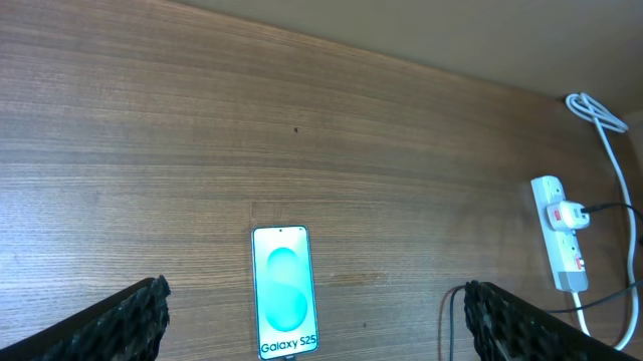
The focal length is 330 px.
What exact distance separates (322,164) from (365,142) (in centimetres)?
8.5

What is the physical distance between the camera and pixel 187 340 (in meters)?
0.333

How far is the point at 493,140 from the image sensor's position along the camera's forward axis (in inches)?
24.09

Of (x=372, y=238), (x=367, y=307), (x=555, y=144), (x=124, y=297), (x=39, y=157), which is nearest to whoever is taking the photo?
(x=124, y=297)

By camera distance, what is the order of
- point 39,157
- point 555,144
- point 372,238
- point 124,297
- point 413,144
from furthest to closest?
point 555,144, point 413,144, point 372,238, point 39,157, point 124,297

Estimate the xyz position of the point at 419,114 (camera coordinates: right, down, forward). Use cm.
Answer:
(16.7, -11.4, 55.8)

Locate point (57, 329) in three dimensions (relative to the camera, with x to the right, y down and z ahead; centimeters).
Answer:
(-5.2, 2.9, 6.3)

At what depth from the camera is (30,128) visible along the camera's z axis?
1.113 feet

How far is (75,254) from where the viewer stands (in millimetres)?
320

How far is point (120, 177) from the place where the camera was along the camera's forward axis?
14.02 inches

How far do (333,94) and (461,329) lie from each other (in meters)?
0.392

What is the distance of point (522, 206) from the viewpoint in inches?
23.10

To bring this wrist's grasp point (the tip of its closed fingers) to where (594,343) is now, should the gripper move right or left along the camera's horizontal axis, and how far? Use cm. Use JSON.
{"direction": "right", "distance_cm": 5.2}

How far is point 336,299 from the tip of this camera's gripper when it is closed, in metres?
0.330

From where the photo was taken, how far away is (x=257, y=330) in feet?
1.176

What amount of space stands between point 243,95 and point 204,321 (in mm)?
285

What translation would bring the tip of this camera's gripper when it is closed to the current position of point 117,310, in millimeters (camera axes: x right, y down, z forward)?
(-47, -3, -20)

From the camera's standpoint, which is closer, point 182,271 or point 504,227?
point 182,271

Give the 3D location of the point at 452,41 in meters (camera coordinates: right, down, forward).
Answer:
(0.225, -0.241, 0.557)

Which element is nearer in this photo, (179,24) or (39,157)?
(39,157)

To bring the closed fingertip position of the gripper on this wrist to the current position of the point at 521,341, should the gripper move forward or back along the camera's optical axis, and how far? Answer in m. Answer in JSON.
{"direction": "back", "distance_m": 0.019}

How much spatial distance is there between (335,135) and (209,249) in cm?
23.4

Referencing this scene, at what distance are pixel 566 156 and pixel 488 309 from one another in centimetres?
76.7

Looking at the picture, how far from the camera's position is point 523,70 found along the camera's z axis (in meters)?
0.644

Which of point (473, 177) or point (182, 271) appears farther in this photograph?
point (473, 177)

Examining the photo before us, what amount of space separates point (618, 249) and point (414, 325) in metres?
0.529

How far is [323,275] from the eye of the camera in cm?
40.8
